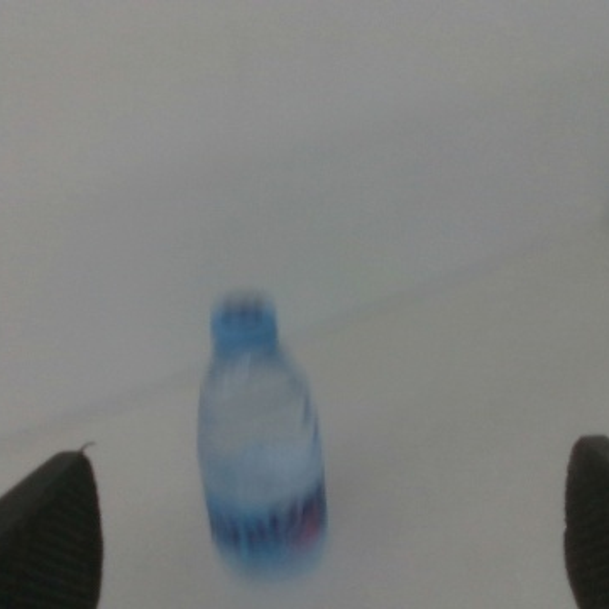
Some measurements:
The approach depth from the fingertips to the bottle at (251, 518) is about 22.0 centimetres.
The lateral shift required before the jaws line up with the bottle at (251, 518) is 3.2 centimetres left.
